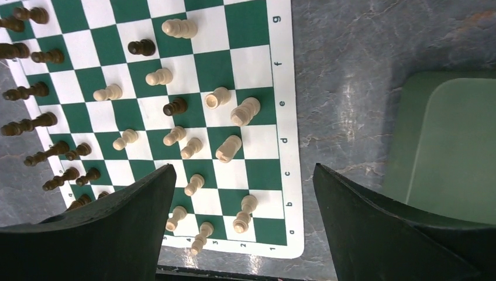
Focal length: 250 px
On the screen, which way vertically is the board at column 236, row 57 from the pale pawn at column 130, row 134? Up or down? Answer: Up.
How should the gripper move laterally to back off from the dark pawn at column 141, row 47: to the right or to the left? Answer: Right.
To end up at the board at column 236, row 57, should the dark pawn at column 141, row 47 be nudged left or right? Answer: Right.
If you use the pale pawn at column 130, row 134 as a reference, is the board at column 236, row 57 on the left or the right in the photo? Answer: Right.
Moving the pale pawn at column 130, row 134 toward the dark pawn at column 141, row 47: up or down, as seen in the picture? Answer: Up.
